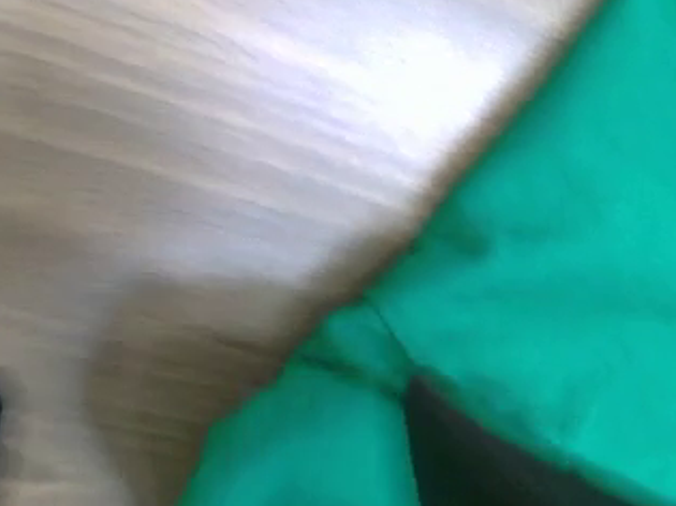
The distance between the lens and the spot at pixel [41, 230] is 8 inches.
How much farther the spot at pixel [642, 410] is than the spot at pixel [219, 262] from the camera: 3 inches.
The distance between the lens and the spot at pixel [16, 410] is 8 inches.
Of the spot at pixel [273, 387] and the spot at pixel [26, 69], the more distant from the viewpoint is the spot at pixel [273, 387].
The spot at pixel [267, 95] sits 8 inches from the camera.
